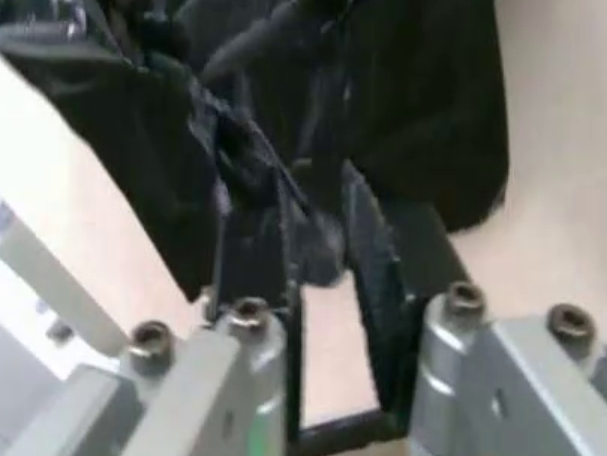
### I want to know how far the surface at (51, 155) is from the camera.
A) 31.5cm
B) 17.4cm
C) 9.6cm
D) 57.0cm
D)

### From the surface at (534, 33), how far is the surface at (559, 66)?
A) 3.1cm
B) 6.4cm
A)

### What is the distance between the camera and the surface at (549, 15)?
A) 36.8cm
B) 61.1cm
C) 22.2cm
A)

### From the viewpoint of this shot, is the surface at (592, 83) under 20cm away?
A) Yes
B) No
B)

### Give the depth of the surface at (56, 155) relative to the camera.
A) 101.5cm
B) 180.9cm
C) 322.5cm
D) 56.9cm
D)

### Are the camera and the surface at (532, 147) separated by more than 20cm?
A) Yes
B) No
A)

